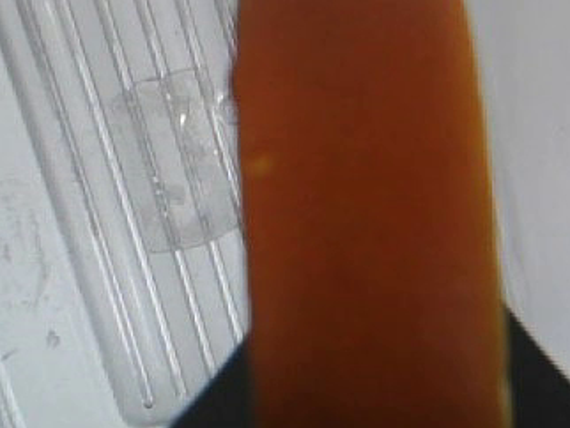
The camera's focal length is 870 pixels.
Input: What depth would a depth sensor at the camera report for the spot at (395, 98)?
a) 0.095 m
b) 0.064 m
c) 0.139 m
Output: b)
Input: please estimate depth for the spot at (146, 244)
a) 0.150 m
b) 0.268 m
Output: b)
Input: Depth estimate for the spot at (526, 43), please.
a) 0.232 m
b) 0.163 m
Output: a)
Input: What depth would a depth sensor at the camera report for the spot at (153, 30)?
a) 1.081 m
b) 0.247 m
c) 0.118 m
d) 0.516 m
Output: b)
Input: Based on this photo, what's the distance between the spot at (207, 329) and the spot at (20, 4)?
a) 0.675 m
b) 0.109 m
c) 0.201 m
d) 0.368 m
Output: b)
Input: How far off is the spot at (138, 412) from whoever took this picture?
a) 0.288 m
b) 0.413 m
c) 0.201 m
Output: a)
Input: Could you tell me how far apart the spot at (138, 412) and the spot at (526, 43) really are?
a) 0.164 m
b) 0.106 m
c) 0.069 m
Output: a)
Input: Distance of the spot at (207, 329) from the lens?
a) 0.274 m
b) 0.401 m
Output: a)
